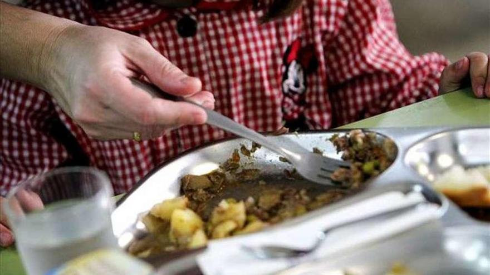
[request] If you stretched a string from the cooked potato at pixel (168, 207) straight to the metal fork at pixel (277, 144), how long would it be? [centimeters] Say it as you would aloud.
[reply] eleven centimetres
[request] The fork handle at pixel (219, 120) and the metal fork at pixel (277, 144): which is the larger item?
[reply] the metal fork
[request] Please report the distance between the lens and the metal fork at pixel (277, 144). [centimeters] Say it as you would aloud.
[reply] eighty-one centimetres
